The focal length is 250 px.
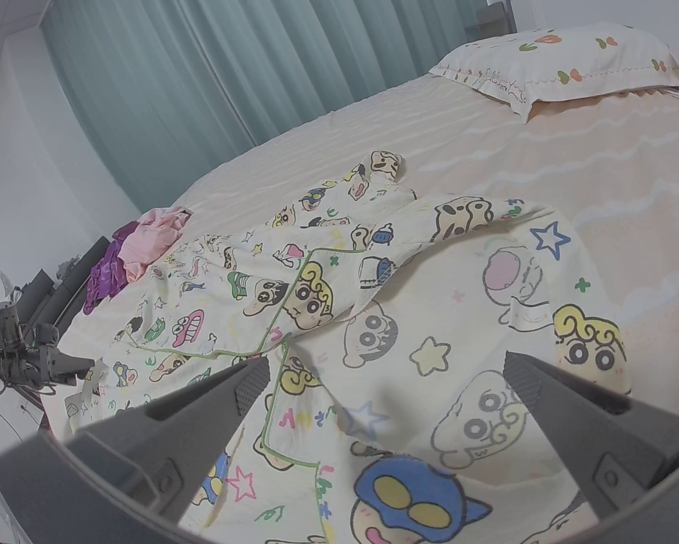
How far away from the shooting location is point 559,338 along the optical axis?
0.277 ft

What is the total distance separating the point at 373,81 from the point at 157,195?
86.74 inches

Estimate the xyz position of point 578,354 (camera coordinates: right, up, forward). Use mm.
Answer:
(99, -40, 75)

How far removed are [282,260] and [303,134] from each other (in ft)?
2.574

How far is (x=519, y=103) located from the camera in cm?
24.7

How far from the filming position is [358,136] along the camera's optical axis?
500 mm

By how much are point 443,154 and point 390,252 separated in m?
0.200

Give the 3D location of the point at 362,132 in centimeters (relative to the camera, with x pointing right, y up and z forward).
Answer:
(4.6, 32.0, 51.6)

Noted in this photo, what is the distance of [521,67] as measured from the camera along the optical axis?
0.230m

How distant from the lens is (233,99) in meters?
1.339

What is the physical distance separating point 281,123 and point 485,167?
1565mm

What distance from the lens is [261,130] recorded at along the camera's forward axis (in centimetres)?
147.9

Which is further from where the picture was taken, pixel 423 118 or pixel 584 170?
pixel 423 118

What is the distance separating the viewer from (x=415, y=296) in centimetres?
15.9

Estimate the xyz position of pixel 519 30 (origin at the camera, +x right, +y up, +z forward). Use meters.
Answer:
(0.702, 0.967, 0.545)

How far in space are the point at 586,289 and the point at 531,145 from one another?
0.716 feet

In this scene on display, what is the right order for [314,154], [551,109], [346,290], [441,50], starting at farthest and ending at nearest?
[441,50]
[314,154]
[551,109]
[346,290]

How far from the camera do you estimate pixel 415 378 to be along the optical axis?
128mm

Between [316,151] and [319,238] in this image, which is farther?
[316,151]

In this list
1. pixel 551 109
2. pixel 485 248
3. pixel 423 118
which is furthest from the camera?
pixel 423 118

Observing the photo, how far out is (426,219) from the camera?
156 millimetres

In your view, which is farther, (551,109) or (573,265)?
(551,109)

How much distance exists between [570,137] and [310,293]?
0.327m
